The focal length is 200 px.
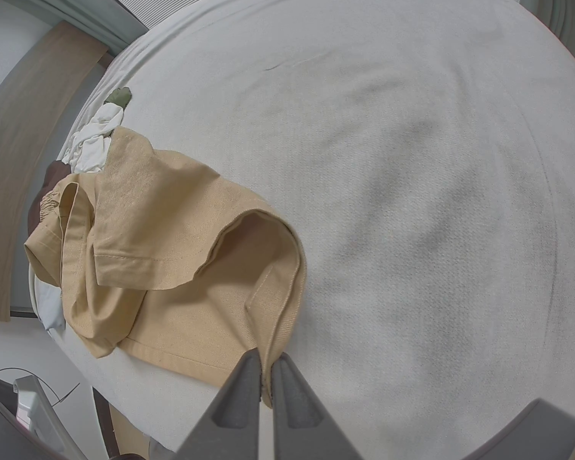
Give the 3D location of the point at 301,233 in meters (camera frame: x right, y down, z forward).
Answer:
(0.010, 0.002, 0.136)

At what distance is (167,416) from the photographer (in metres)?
0.125

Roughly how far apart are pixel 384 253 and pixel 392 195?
0.130 feet

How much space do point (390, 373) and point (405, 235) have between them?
0.281 ft

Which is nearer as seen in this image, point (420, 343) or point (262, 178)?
point (420, 343)

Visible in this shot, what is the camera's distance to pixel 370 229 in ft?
0.406

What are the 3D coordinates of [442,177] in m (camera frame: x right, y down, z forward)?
(0.106, -0.037, 0.116)

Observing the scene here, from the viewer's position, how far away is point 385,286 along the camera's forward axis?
111 mm

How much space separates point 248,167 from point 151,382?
238 mm

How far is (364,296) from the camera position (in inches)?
4.45

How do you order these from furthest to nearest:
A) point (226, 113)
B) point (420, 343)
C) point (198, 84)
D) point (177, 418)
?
point (198, 84) → point (226, 113) → point (177, 418) → point (420, 343)

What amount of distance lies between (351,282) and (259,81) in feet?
0.756

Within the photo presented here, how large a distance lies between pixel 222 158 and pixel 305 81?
4.59 inches

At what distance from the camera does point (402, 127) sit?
0.445 ft

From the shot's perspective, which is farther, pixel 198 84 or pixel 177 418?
pixel 198 84

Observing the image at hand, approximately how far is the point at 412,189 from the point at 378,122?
2.47 inches

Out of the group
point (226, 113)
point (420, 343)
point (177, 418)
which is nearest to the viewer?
point (420, 343)

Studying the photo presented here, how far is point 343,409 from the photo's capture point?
0.097m

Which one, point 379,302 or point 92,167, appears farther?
point 92,167

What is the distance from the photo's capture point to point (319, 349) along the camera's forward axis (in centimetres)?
11.1

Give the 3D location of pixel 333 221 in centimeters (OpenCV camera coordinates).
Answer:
(3.1, -0.6, 13.3)

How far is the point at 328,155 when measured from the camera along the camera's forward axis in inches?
5.90

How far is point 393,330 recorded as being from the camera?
103mm
